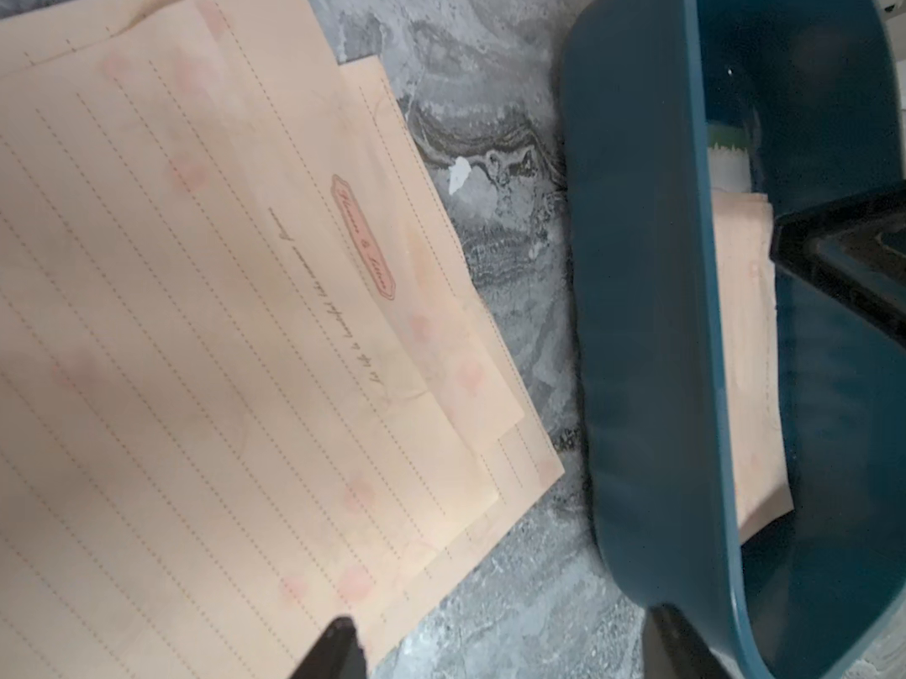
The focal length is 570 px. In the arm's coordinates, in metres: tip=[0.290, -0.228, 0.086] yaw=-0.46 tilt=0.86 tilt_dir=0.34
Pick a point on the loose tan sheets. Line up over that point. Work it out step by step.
Loose tan sheets: pixel (106, 320)
Where the gripper would land: (340, 538)
Gap right in the image ≈ -0.054 m
Gap up in the image ≈ 0.051 m
Image right, in the arm's axes = (cos(yaw), sin(yaw)) = (cos(-0.46), sin(-0.46)) = (0.896, -0.444)
Image up, in the arm's axes = (-sin(yaw), cos(yaw)) = (0.444, 0.896)
Move = gap right · image right + gap up · image up = -0.054 · (0.896, -0.444) + 0.051 · (0.444, 0.896) = (-0.026, 0.070) m
Target = tip + move = (0.290, -0.228) + (-0.026, 0.070) = (0.264, -0.158) m
Length of the move = √((-0.026)² + 0.070²) = 0.075 m
Lined up before moving (within 0.02 m)? 0.075 ≥ 0.02, so no
